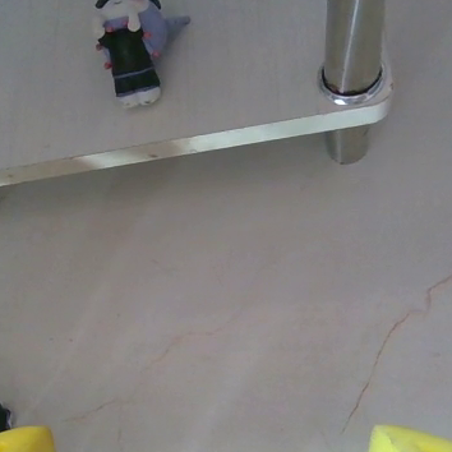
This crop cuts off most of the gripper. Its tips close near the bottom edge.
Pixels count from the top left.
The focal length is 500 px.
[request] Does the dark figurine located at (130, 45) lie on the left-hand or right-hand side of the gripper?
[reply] left
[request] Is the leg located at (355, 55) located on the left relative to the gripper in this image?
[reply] no
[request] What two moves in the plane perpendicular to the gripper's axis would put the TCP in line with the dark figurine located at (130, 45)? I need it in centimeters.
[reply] left: 3.9 cm; up: 6.2 cm
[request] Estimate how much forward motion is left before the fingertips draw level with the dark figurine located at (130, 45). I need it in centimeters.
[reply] about 19.8 cm
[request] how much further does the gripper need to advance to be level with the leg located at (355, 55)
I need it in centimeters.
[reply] about 16.5 cm
